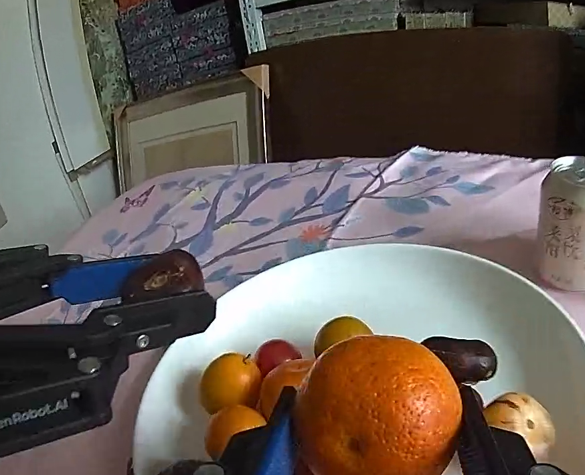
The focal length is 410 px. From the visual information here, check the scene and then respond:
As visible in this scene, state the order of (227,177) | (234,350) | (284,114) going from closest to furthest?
(234,350)
(227,177)
(284,114)

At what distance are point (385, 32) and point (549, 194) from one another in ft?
2.872

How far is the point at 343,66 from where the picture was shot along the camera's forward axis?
1.050 m

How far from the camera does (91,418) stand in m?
0.097

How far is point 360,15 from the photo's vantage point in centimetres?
100.9

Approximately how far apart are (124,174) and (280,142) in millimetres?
638

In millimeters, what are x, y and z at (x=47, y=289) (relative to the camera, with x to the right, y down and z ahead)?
(-114, 19, 164)

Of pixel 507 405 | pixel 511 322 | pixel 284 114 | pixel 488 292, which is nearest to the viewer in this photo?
pixel 507 405

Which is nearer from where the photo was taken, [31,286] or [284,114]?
[31,286]

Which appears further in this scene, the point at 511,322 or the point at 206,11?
the point at 206,11

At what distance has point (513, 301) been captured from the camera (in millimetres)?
229

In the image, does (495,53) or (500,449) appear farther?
(495,53)

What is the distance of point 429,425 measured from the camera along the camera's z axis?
3.36 inches

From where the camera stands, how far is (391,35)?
0.955 meters

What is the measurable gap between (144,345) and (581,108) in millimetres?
1047

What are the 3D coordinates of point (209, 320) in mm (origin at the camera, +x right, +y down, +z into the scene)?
(-35, 33, 164)

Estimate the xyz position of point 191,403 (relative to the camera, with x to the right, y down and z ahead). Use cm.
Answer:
(-6.6, 9.9, 23.8)

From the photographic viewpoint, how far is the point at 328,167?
1.736 feet

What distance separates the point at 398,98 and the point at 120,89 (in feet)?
3.568

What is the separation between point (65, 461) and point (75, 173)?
136.0 centimetres

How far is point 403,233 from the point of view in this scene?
0.367m

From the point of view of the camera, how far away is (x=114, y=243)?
1.703ft

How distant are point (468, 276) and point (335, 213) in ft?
0.631
